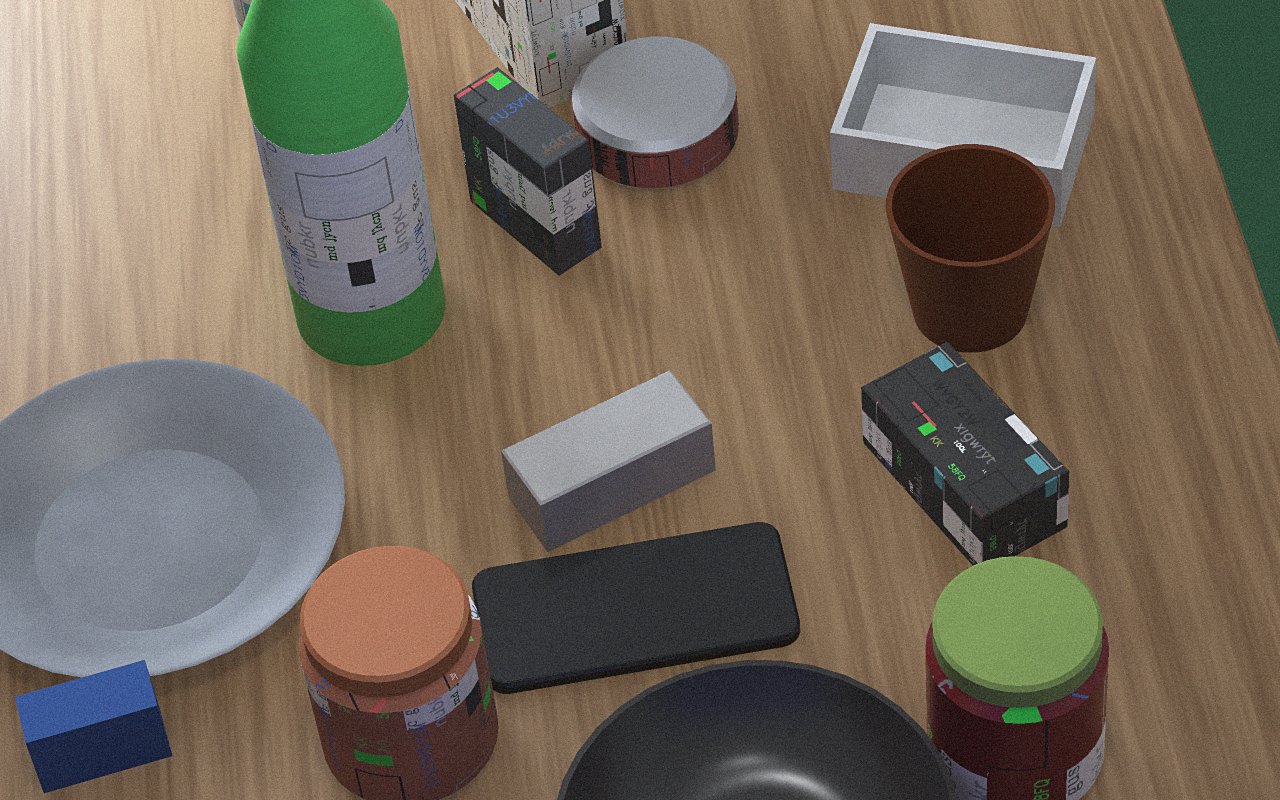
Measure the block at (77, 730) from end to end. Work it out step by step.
True size ≈ 6.0 cm
Edges: (27, 745), (159, 707)
Apparent size = √((159 − 27)² + (745 − 707)²) = 137 px
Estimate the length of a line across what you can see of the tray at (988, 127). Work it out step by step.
True size ≈ 12.6 cm
Edges: (841, 103), (1085, 143)
Apparent size = √((1085 − 841)² + (143 − 103)²) = 247 px
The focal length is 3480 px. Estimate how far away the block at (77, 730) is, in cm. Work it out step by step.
Distance from the camera = focal length × true size ÷ apparent size = 3480 × 6.0 ÷ 137 = 152.4 cm
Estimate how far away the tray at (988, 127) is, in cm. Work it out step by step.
Distance from the camera = focal length × true size ÷ apparent size = 3480 × 12.6 ÷ 247 = 177.5 cm
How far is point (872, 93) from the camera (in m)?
1.818
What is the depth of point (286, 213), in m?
1.661
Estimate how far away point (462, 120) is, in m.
1.748
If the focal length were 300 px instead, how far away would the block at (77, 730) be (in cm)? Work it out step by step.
Distance from the camera = focal length × true size ÷ apparent size = 300 × 6.0 ÷ 137 = 13.1 cm
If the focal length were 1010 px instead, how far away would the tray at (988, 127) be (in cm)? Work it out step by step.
Distance from the camera = focal length × true size ÷ apparent size = 1010 × 12.6 ÷ 247 = 51.5 cm
